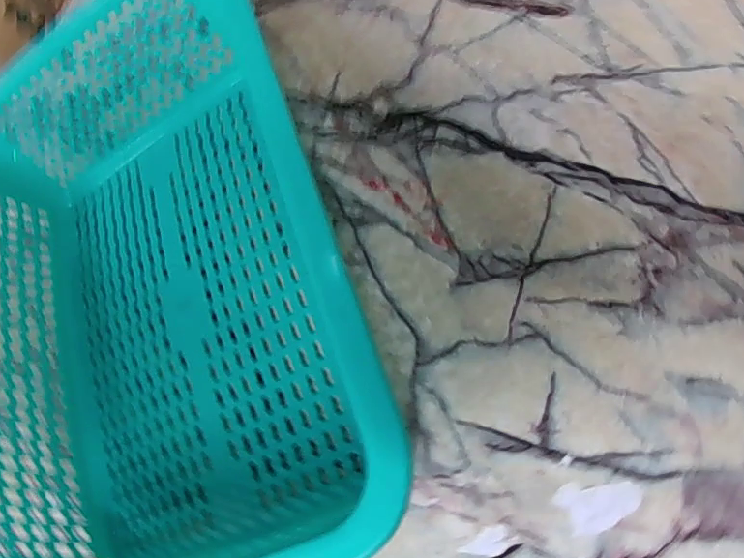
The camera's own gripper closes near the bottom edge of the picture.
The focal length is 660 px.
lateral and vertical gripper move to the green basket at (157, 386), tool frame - left by 117 mm, down by 158 mm
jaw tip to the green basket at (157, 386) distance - 294 mm
